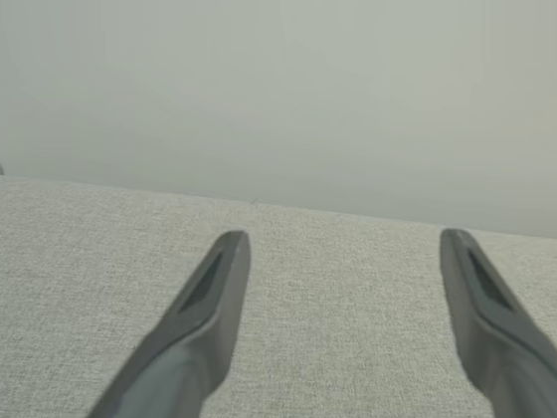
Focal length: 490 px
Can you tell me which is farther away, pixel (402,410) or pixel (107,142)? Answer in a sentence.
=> Between pixel (402,410) and pixel (107,142), the object deeper in the scene is pixel (107,142).
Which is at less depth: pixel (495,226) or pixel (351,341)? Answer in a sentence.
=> Of pixel (351,341) and pixel (495,226), the one nearer the lens is pixel (351,341).
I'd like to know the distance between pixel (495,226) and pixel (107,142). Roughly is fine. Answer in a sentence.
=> Going straight from pixel (495,226) to pixel (107,142) covers 23 inches.
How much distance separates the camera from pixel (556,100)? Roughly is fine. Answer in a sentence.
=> The depth of pixel (556,100) is 25 inches.
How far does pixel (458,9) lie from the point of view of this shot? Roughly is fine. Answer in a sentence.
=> The depth of pixel (458,9) is 23 inches.
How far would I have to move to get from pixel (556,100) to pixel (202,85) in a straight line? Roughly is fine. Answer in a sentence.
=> The distance separating pixel (556,100) and pixel (202,85) is roughly 19 inches.
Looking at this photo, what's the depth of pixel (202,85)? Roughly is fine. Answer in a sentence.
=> In camera coordinates, pixel (202,85) has a depth of 26 inches.
